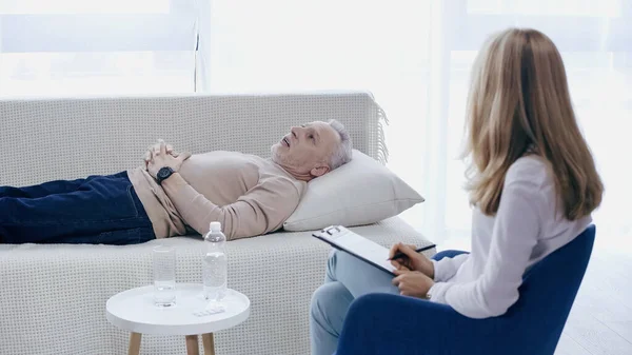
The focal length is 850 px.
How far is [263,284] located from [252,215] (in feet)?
0.78

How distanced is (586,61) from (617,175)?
64 centimetres

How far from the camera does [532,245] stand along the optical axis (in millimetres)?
1509

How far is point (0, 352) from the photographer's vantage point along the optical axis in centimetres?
236

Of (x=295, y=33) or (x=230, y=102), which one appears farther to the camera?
(x=295, y=33)

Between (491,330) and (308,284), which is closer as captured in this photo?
(491,330)

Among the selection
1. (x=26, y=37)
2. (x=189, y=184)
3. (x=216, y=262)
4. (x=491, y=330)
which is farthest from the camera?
(x=26, y=37)

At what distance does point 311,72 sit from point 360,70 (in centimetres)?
25

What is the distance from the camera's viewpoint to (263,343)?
2.51 metres

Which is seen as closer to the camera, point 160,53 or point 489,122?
point 489,122

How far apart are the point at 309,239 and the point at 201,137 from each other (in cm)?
70

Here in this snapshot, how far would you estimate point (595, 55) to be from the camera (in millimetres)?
4426

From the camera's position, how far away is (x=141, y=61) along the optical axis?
3928 mm

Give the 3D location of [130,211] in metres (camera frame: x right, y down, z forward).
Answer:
(-0.58, 0.10, 2.63)

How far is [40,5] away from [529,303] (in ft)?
9.60

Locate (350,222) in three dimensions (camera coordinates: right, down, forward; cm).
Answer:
(11, 15, 273)

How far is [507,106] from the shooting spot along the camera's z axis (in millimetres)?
1550

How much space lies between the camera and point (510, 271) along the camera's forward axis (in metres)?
1.50

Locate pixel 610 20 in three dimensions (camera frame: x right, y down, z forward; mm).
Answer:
(1529, -815, 4402)

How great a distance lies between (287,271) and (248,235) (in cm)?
19

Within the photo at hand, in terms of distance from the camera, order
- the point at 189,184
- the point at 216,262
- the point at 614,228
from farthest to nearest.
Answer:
1. the point at 614,228
2. the point at 189,184
3. the point at 216,262

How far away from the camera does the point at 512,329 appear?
5.14ft

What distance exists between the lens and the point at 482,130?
1587mm
